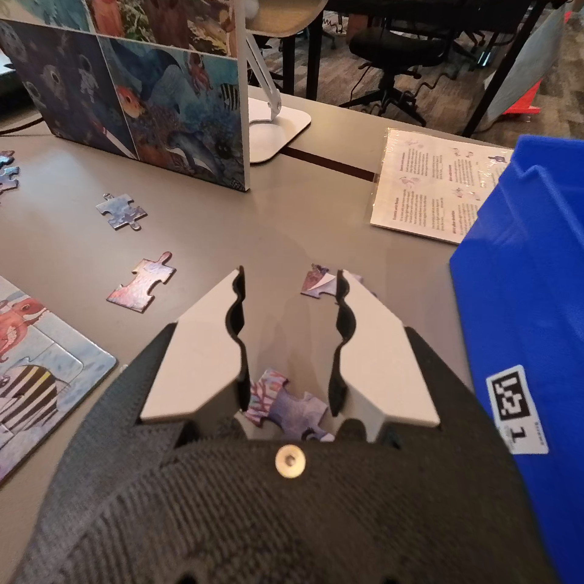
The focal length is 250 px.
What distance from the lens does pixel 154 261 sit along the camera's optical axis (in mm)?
222

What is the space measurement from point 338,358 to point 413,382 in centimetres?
2.2

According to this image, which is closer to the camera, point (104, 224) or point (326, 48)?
point (104, 224)

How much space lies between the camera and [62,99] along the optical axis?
0.948 ft

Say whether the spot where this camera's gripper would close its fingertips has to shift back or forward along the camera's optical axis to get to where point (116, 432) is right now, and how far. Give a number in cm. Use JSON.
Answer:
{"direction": "back", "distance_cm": 9.5}

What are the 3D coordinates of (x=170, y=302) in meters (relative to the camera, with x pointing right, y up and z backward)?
(-0.099, -0.008, -0.199)

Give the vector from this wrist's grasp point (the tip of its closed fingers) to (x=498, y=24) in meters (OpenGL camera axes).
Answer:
(0.846, 1.081, -0.851)

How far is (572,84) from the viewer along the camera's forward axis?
239.8 cm

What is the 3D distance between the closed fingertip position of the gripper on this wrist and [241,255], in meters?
0.091

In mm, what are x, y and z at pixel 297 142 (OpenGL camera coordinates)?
(8, 210, -345)

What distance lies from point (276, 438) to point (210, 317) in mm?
98

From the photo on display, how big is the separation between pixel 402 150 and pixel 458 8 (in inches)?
52.69

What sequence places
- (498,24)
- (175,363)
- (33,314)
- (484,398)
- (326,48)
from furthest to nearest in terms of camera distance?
(326,48), (498,24), (33,314), (484,398), (175,363)

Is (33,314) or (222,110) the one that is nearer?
(33,314)

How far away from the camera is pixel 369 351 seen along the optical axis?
80 mm

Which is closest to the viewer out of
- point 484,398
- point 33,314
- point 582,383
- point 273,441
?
point 273,441

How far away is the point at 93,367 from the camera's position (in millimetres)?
168

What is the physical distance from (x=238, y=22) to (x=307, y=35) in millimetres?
4179

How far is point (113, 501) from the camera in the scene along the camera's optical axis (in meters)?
0.044

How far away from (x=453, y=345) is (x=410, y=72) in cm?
211.8

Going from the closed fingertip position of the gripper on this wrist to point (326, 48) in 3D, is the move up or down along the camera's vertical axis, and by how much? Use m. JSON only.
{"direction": "up", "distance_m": 2.940}

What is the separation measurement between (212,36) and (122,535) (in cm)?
28.7

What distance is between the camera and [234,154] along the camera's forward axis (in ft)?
0.827

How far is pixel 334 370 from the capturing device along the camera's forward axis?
82 mm

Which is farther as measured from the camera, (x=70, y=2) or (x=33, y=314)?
(x=70, y=2)

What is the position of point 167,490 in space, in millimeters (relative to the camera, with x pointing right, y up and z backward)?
(-23, -37, -46)

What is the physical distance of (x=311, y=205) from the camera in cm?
27.0
